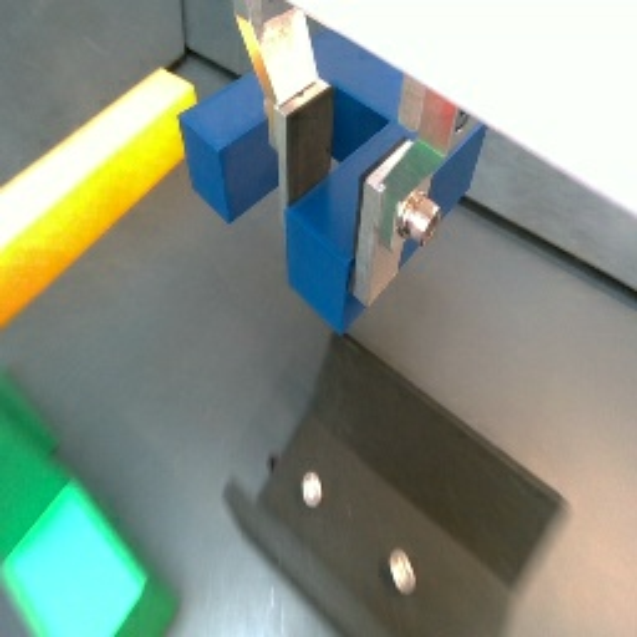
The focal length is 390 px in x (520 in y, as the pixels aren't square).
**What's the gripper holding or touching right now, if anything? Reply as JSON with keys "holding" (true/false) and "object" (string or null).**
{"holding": true, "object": "blue block with a slot"}

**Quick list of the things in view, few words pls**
blue slotted part, yellow bar, green blocky object, dark channel-shaped holder, gripper fingers

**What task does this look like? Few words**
picking or placing a blue part

**Is the spot located at 55,541 in front of the spot at pixel 158,175, as seen from the camera? True or false?**
True

